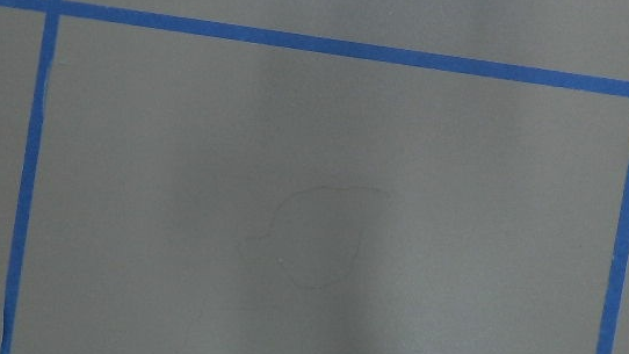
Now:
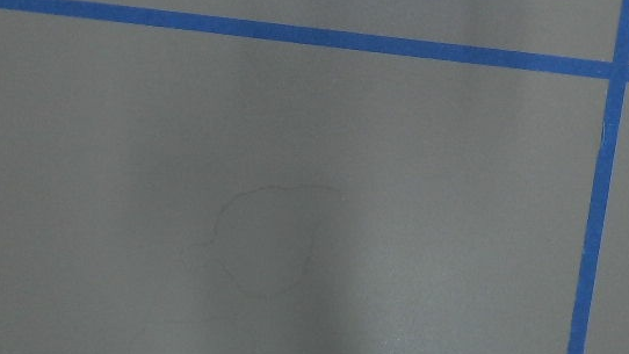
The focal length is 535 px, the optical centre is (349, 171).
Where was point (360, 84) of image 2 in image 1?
[409, 96]
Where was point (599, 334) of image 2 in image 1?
[626, 337]
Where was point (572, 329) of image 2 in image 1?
[601, 331]
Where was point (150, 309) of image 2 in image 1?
[207, 296]
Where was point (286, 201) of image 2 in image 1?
[336, 201]
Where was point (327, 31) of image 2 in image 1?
[381, 48]
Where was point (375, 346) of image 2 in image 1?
[414, 339]
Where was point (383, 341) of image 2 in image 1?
[422, 335]
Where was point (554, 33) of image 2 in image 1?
[588, 55]
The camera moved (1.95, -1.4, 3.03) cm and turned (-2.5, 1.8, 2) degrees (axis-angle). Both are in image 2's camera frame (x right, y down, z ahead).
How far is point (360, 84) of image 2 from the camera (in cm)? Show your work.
Match in image 1: (409, 96)
Lens distortion: small
Corrected for the turn = (409, 96) rotated by (2.5, -1.8, -2) degrees = (389, 71)
Parallax in x = 389 − 360 = 29 px
Pixels from centre = 389 − 349 = 40 px
Depth = (focal length × move right − pixels from centre × move ahead) ÷ parallax = (535 × 1.95 − 40 × 3.03) ÷ 29 = (1043.25 − 121.2) ÷ 29 = 922.05 ÷ 29 = 31.8 cm
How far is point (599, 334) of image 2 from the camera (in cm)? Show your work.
Match in image 1: (626, 337)
Lens distortion: small
Corrected for the turn = (626, 337) rotated by (2.5, -1.8, -2) degrees = (607, 300)
Parallax in y = 300 − 334 = -34 px
Pixels from centre = 300 − 171 = 129 px
Depth = (focal length × move down − pixels from centre × move ahead) ÷ parallax = (535 × (-1.4) − 129 × 3.03) ÷ (-34) = (-749 − 390.87) ÷ (-34) = -1139.87 ÷ (-34) = 33.5 cm
